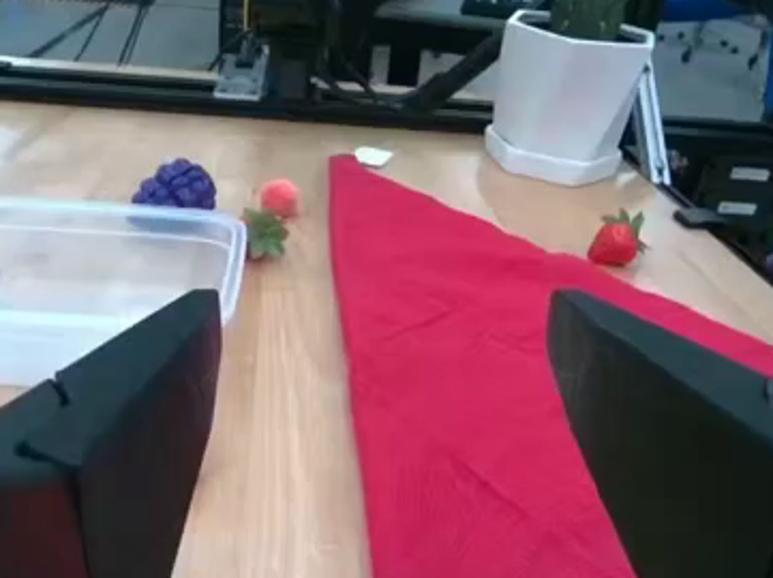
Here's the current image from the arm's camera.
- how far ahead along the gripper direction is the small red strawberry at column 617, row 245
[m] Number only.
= 0.371
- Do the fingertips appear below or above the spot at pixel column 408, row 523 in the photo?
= above
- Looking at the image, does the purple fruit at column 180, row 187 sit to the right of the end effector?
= no
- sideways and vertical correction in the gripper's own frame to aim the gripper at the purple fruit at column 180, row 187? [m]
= 0.112 left, 0.096 down
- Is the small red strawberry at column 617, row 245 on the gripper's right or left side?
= right
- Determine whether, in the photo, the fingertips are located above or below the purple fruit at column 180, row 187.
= below
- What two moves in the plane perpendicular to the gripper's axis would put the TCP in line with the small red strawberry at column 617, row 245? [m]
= 0.202 right, 0.144 down
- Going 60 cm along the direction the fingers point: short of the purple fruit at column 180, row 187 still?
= no
